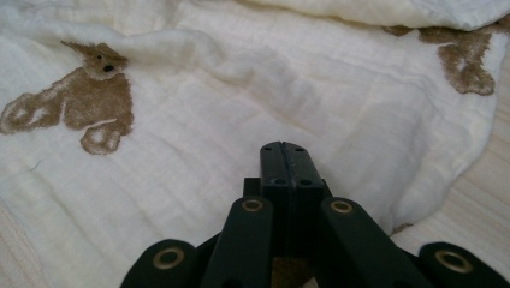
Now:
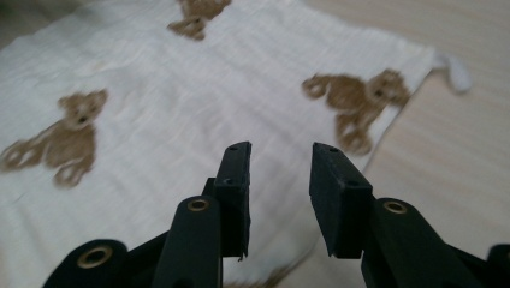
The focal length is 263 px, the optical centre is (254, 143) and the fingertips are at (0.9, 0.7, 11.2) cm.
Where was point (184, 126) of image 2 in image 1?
[249, 81]
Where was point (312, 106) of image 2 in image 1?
[403, 42]
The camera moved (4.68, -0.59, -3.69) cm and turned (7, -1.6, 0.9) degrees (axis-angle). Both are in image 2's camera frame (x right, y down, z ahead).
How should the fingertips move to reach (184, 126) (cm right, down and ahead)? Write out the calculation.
Match in image 1: (249, 81)
Lens distortion: small
Without the rotation = (249, 81) rotated by (-7, 1.6, -0.9) degrees = (256, 114)
Shift in x = 256 - 184 = 72 px
Pixels from centre = 256 - 254 = 2 px
Depth = (focal length × move right - pixels from centre × move ahead) / shift = (263 × 4.68 - 2 × (-3.69)) / 72 = (1230.84 - (-7.38)) / 72 = 1238.22 / 72 = 17.2 cm
Right of the camera = (x - centre x) × depth / focal length = (184 - 254) × 17.2 / 263 = -4.6 cm
Down from the camera = (y - centre y) × depth / focal length = (126 - 143) × 17.2 / 263 = -1.1 cm
From the fingertips = (right, down, depth) - fingertips = (-4.6, -1.1, 17.2) - (0.9, 0.7, 11.2) = (-5.5, -1.8, 6.0) cm
Would the fingertips close on that exact spot? no
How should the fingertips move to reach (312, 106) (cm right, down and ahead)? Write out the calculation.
Match in image 1: (403, 42)
Lens distortion: small
Without the rotation = (403, 42) rotated by (-7, 1.6, -0.9) degrees = (405, 74)
Shift in x = 405 - 312 = 93 px
Pixels from centre = 405 - 254 = 151 px
Depth = (focal length × move right - pixels from centre × move ahead) / shift = (263 × 4.68 - 151 × (-3.69)) / 93 = (1230.84 - (-557.19)) / 93 = 1788.03 / 93 = 19.2 cm
Right of the camera = (x - centre x) × depth / focal length = (312 - 254) × 19.2 / 263 = 4.2 cm
Down from the camera = (y - centre y) × depth / focal length = (106 - 143) × 19.2 / 263 = -2.7 cm
From the fingertips = (right, down, depth) - fingertips = (4.2, -2.7, 19.2) - (0.9, 0.7, 11.2) = (3.3, -3.4, 8.0) cm
Would the fingertips close on that exact spot? no
